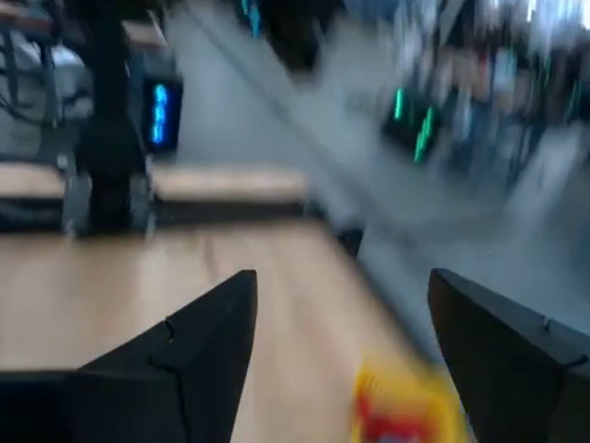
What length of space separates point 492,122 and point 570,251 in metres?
1.26

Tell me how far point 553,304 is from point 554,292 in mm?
149

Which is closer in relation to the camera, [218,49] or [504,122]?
[504,122]

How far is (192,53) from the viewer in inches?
184.68

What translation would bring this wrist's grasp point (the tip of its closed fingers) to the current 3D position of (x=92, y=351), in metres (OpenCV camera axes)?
(-0.236, 0.124, 0.336)

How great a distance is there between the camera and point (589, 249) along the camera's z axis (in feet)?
9.56

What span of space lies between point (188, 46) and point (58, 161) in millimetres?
4702

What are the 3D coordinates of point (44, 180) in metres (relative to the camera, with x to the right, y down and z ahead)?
(-0.408, -0.067, 0.665)

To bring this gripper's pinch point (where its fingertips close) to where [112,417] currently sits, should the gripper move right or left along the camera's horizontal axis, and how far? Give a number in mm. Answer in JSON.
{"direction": "left", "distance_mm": 34}

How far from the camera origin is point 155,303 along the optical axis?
51.8 centimetres

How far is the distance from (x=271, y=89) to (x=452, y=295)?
4334 millimetres

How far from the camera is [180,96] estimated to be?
241.2cm

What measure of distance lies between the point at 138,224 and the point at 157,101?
1.93 metres

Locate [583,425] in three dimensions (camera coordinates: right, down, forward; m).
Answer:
(0.040, 0.028, 0.053)

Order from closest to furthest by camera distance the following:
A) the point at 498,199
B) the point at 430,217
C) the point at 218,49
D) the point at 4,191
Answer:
1. the point at 4,191
2. the point at 430,217
3. the point at 498,199
4. the point at 218,49

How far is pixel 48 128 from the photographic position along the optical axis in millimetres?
2213

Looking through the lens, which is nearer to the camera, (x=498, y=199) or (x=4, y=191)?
(x=4, y=191)

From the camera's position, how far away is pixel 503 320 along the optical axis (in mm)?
72

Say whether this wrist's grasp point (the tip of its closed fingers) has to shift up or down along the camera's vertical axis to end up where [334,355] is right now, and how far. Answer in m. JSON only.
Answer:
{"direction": "down", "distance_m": 0.155}

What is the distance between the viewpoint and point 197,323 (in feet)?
0.24

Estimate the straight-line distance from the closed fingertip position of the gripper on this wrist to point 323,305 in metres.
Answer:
0.49

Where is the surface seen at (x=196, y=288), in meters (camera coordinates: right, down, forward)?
(-0.136, 0.092, 0.555)

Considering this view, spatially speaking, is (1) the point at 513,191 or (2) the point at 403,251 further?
(1) the point at 513,191

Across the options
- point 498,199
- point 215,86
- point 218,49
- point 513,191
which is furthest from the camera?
point 218,49

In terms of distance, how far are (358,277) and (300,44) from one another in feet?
1.60

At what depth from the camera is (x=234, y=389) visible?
0.280 ft

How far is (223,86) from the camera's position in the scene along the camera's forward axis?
3.92 metres
